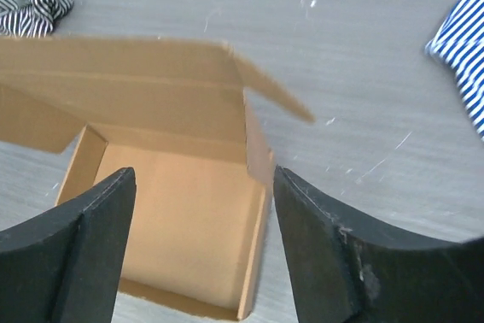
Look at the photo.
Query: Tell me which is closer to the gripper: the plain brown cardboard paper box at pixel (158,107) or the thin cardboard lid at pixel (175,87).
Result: the thin cardboard lid
